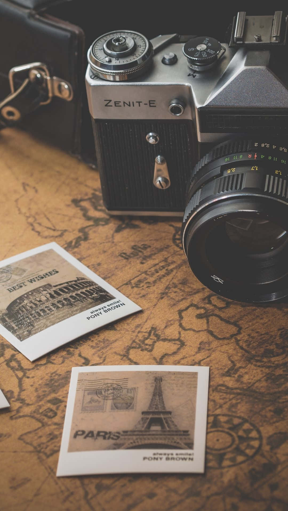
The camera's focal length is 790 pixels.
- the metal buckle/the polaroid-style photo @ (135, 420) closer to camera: polaroid-style photo
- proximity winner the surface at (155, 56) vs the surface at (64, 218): surface at (155, 56)
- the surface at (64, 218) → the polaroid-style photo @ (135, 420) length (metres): 0.131
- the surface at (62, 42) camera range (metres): 0.381
